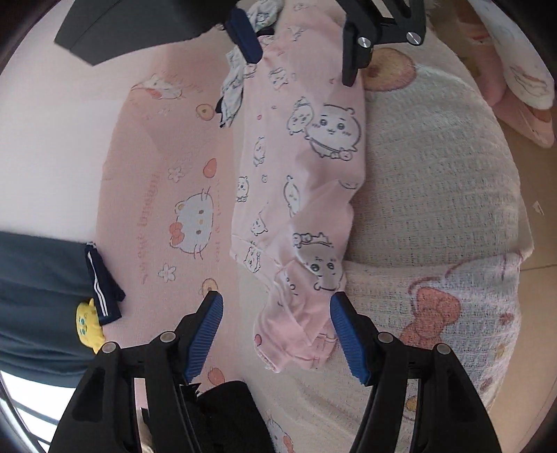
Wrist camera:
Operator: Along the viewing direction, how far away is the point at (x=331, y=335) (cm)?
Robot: 15.8
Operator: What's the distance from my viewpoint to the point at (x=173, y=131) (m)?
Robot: 0.590
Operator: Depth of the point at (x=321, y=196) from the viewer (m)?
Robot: 0.148
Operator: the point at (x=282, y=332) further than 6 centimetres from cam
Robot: yes
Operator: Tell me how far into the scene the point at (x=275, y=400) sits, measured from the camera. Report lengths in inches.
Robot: 10.1
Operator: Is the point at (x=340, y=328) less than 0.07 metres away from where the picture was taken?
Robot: no
